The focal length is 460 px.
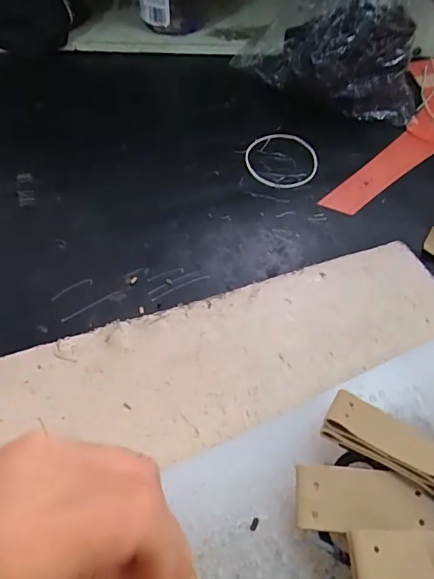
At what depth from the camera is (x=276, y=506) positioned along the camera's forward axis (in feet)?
0.68

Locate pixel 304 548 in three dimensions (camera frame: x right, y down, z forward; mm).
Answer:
(38, 112, 198)

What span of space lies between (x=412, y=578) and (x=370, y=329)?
149 mm

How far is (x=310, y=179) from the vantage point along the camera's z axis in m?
0.42

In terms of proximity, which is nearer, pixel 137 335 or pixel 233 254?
pixel 137 335

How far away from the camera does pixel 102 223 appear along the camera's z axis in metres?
0.38

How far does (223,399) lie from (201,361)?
1.09 inches

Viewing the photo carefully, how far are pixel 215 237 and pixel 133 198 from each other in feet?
0.27

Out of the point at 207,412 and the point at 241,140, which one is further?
the point at 241,140

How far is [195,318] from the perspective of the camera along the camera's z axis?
0.29 metres

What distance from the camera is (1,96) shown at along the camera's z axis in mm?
589

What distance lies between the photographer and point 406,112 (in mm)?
476

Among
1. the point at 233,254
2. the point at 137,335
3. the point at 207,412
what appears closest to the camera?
the point at 207,412

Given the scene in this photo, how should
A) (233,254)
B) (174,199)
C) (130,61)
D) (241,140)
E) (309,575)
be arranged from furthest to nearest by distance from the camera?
(130,61) → (241,140) → (174,199) → (233,254) → (309,575)

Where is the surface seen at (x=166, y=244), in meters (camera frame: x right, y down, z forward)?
(-0.041, -0.036, 0.370)

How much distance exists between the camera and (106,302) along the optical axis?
33.1 centimetres

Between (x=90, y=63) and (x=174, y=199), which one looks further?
(x=90, y=63)

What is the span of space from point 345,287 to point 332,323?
0.03 meters

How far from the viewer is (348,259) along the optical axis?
0.33 m

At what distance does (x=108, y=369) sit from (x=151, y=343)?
1.19 inches

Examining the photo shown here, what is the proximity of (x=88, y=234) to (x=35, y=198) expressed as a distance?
0.07 metres

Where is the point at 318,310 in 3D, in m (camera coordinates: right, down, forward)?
(0.067, 0.014, 0.302)

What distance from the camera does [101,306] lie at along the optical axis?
32.9cm
